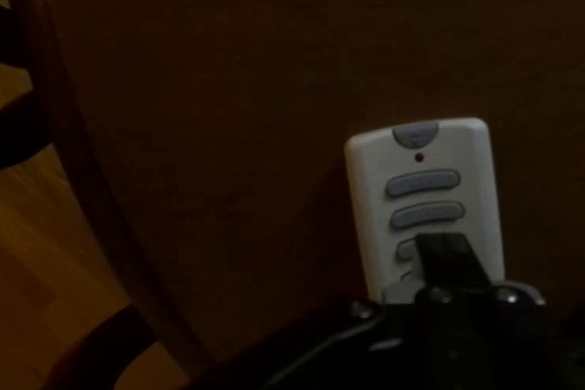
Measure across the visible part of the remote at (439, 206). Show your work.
Physical size ≈ 5.0 cm
Endpoints: (355, 220), (497, 197)
Size in pixels = √((497 − 355)² + (220 − 197)²) = 144 px
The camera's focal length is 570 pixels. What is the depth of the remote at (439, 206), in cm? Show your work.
Depth = focal length × physical size / size in pixels = 570 × 5.0 / 144 = 19.8 cm
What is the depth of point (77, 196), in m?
0.231
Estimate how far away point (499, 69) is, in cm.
20.9
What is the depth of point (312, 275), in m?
0.229
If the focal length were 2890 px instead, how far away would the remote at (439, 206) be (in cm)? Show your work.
Depth = focal length × physical size / size in pixels = 2890 × 5.0 / 144 = 100.3 cm
